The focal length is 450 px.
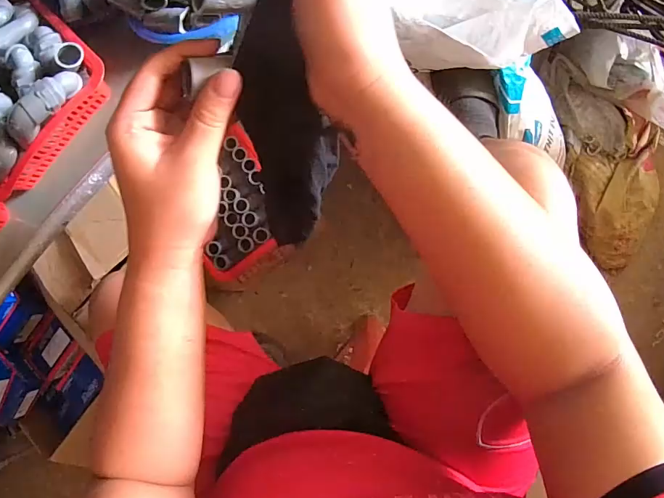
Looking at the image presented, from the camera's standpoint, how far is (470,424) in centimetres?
35.0

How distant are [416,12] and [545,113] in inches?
13.35

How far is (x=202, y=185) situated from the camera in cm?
25.6

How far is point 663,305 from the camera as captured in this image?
1048 mm

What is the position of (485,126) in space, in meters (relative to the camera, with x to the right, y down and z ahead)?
(0.268, -0.214, 0.723)

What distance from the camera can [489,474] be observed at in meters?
0.348

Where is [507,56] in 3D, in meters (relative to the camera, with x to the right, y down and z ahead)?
(0.297, -0.321, 0.655)

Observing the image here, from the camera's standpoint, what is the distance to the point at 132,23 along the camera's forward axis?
0.409 meters

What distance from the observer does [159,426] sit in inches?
12.19

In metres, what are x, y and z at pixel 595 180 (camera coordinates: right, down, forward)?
(0.669, -0.184, 0.980)

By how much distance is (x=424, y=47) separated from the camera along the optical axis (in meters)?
0.697

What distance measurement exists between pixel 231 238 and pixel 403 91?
619 mm

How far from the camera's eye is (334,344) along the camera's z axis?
1.008 metres

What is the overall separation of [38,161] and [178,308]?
0.314 m

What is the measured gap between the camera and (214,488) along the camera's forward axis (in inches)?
16.89

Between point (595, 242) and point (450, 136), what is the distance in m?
0.998
